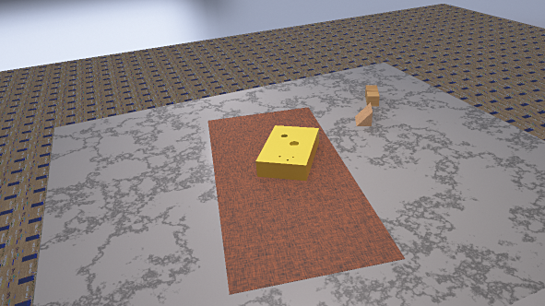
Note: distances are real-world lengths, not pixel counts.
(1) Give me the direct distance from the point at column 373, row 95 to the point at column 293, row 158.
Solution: 42 cm
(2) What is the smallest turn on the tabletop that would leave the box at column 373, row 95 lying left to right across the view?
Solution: 83°
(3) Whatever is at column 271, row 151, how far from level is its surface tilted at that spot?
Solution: 0°
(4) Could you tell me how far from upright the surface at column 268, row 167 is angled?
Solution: 1°
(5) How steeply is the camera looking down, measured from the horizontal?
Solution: 30°
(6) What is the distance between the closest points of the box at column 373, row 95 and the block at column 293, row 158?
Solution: 26 cm
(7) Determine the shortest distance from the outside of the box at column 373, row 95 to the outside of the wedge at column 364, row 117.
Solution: 7 cm
